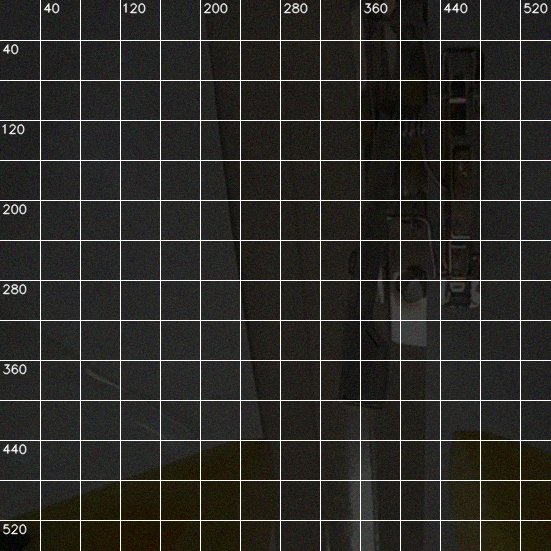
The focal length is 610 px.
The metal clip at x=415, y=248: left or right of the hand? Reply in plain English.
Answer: Horizontally, the metal clip at x=415, y=248 is offset from the gripper to the right.
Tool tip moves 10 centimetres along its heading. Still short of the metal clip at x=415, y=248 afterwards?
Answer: No
